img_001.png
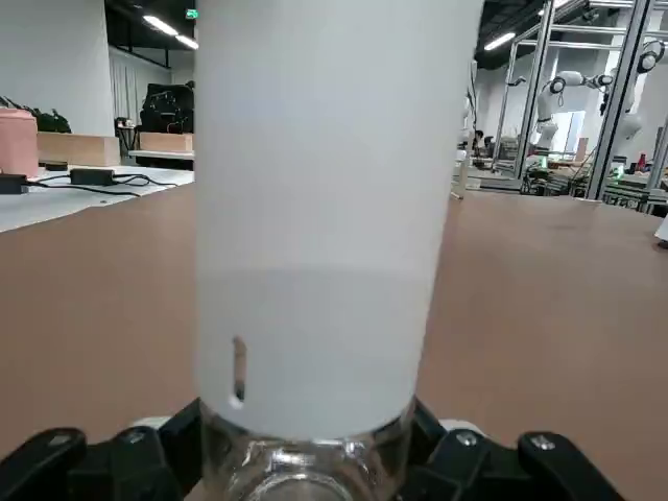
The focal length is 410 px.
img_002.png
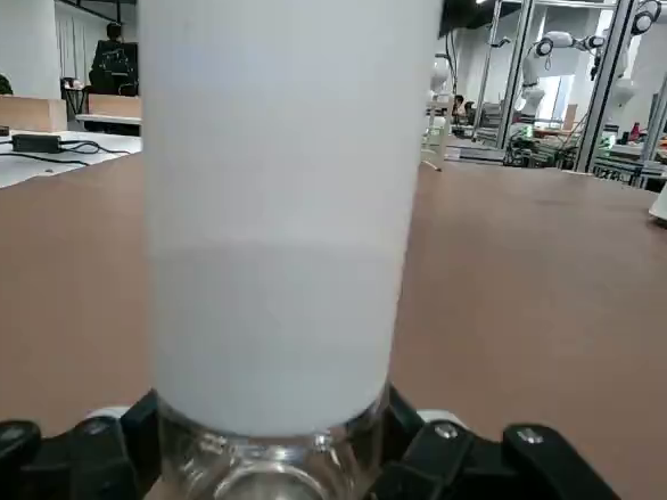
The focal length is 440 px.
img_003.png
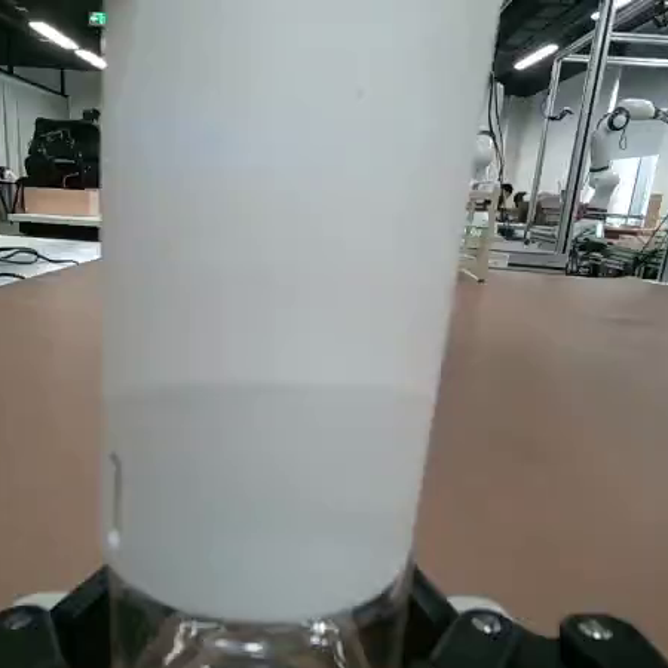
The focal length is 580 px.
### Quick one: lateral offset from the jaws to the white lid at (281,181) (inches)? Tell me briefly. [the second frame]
Something like 0.2 inches right.

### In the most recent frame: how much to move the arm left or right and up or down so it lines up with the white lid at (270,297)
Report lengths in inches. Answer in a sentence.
Go 0.2 inches right and 2.7 inches up.

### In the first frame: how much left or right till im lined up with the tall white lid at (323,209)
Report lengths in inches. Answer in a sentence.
It comes to 0.3 inches right.

